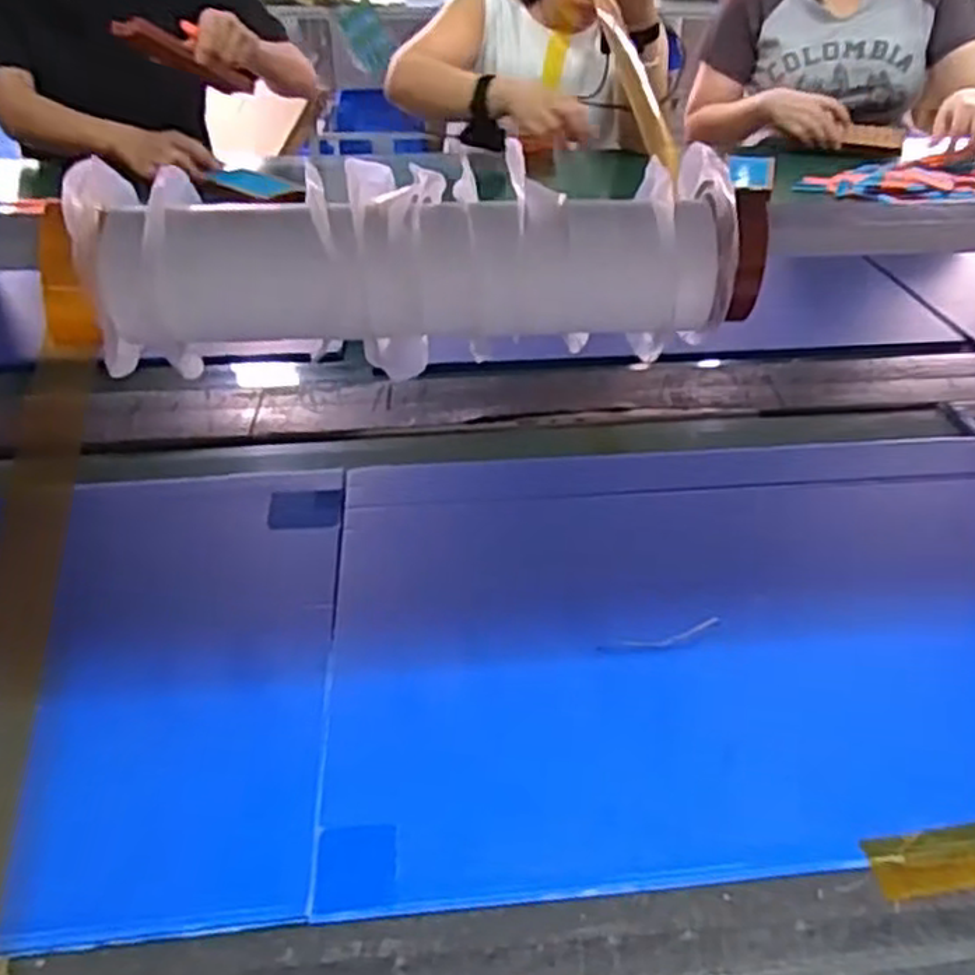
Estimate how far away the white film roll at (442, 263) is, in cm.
54.9
